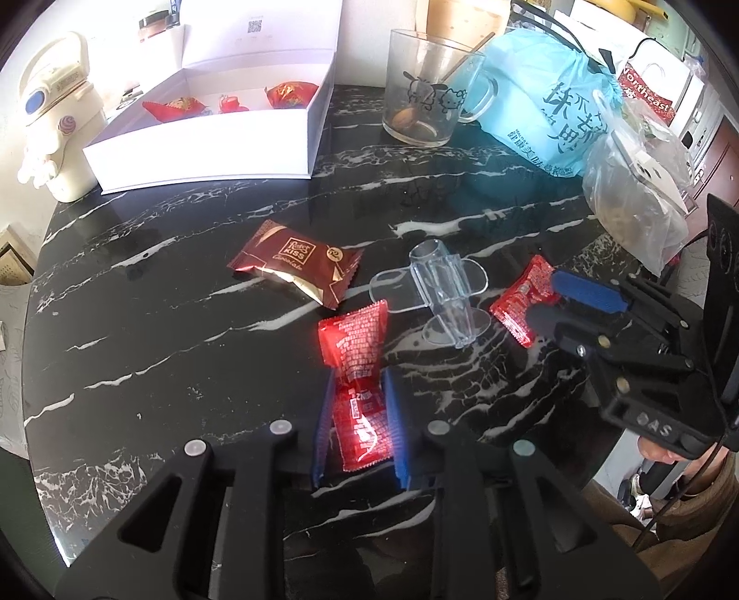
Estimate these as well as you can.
Q1. Give the depth of the spot at pixel (191, 501) relative to the camera. Measure in millimetres. No need to be exact. Tell me briefly.
A1. 42 millimetres or so.

Q2. From this vantage point, how far off is the spot at pixel (536, 404) in millimetres? No need to be exact. Answer in a sentence.
A2. That's 133 millimetres.

Q3. I'd like to know which is nearer the camera: the spot at pixel (333, 465) or the spot at pixel (324, 402). Answer in a sentence.
A3. The spot at pixel (324, 402) is closer to the camera.

Q4. How far is it from the spot at pixel (324, 402) over to the spot at pixel (333, 465) in millimetres? No need to be exact. Answer in a sentence.
A4. That's roughly 50 millimetres.

Q5. The spot at pixel (352, 266) is how far from the camera in millimetres? No need to be exact. Tell me briefly.
A5. Roughly 155 millimetres.

Q6. In this picture, how far from the camera is the spot at pixel (532, 391) in millimetres? No need to be exact. Tell me briefly.
A6. Around 137 millimetres.

